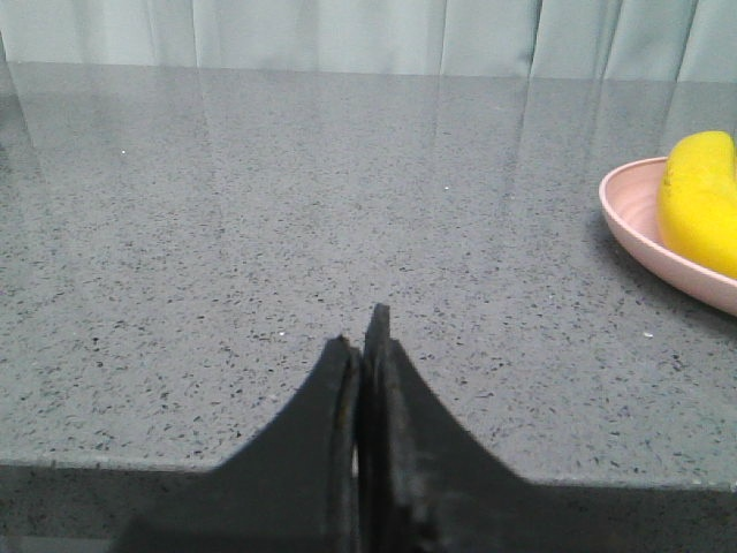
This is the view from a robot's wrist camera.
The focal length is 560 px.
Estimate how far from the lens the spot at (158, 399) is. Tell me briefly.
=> Seen from the camera, the spot at (158, 399) lies at a depth of 20.1 cm.
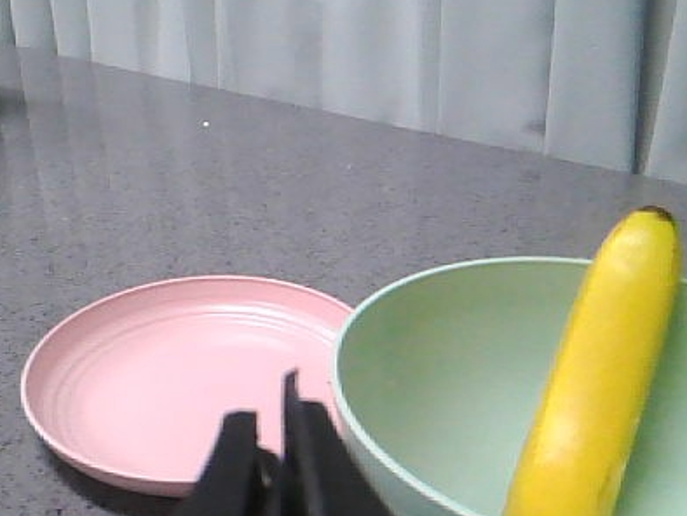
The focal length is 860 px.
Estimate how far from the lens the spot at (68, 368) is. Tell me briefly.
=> Seen from the camera, the spot at (68, 368) lies at a depth of 48.1 cm.
